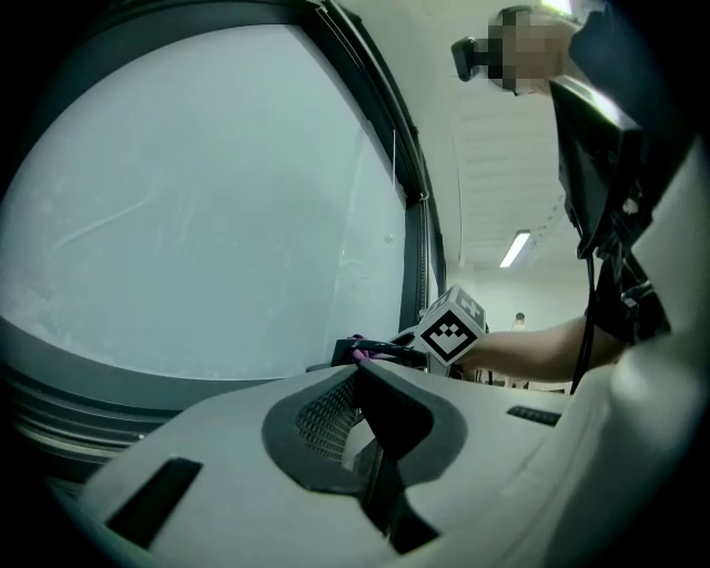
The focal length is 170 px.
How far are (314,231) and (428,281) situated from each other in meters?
0.53

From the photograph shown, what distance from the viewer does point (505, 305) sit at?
251.5 cm

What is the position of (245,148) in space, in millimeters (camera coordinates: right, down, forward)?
(-130, -159, 139)

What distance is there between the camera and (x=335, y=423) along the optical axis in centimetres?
7.8

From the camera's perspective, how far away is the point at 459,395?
0.201 feet

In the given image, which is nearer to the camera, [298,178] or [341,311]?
[298,178]

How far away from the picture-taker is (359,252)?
0.36 meters

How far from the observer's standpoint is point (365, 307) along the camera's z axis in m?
0.38

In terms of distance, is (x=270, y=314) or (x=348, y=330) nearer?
(x=270, y=314)

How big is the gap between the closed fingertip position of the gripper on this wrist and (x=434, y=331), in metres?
0.12

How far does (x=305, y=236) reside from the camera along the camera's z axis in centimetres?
22.8

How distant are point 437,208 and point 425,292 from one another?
187.8 centimetres

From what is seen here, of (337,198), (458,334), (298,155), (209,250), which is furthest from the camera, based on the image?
(337,198)

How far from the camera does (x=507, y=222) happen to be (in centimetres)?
181.9

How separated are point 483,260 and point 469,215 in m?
1.25

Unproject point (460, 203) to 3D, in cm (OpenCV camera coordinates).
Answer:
(130.5, -103.5, 179.5)

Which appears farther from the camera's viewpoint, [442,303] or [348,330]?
[348,330]

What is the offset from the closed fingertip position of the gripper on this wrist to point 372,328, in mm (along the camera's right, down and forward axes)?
(28, 55, 293)

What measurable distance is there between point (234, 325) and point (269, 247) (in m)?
0.09

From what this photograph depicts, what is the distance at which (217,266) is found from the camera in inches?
5.12

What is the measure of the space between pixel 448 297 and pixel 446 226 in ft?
8.20

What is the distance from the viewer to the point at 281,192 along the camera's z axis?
0.19 m

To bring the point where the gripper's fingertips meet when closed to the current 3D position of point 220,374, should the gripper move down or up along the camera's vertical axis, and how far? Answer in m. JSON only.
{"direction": "down", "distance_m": 0.033}

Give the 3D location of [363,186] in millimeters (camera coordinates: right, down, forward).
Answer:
(14, -246, 381)

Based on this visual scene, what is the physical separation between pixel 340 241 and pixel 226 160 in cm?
20.9

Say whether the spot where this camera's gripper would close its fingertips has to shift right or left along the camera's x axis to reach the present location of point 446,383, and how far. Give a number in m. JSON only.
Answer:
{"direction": "right", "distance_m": 0.038}

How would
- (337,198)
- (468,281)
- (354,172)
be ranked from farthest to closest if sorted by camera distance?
(468,281) > (354,172) > (337,198)
